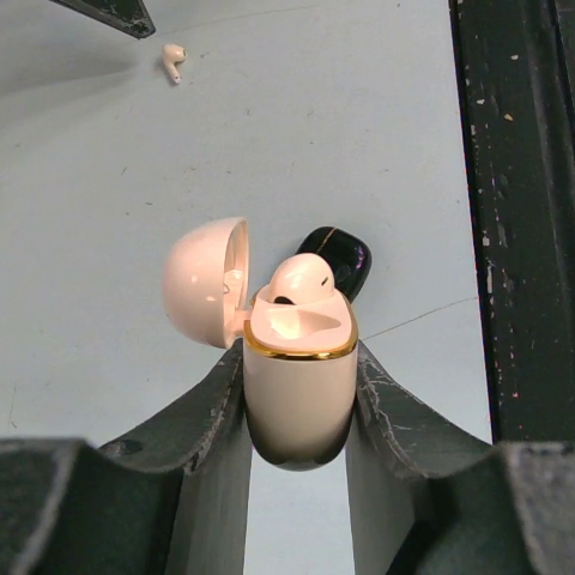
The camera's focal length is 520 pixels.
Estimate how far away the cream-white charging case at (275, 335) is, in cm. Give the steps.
Physical size ≈ 5.1 cm
Opposite edges: (202, 226), (345, 439)
Size in pixels = √((345 − 202)² + (439 − 226)²) = 257 px
Depth = focal length × physical size ÷ size in pixels = 520 × 5.1 ÷ 257 = 10.3 cm
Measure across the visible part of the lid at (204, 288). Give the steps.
Physical size ≈ 2.3 cm
Opposite edges: (203, 343), (207, 225)
Size in pixels = √((207 − 203)² + (343 − 225)²) = 118 px
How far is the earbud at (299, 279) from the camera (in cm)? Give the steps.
Physical size ≈ 1.5 cm
Opposite edges: (270, 284), (332, 274)
Size in pixels = √((332 − 270)² + (284 − 274)²) = 63 px
Depth = focal length × physical size ÷ size in pixels = 520 × 1.5 ÷ 63 = 12.4 cm
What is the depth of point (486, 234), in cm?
30.6
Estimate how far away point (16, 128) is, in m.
0.420
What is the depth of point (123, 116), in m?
0.397
